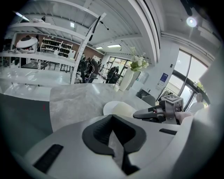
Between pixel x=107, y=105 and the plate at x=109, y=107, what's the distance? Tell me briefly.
Somewhere around 0.01 metres.
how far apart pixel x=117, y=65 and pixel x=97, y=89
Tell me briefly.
About 5.03 metres.
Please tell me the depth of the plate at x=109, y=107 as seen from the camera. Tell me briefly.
Depth: 0.20 metres.
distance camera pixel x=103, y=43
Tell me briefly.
Somewhere near 3.24 metres.
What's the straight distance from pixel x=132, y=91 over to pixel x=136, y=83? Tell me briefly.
Estimated: 0.54 metres.
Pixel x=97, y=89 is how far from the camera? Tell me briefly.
Estimated at 0.31 metres.
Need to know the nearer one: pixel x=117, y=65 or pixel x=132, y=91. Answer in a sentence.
Pixel x=132, y=91 is closer.
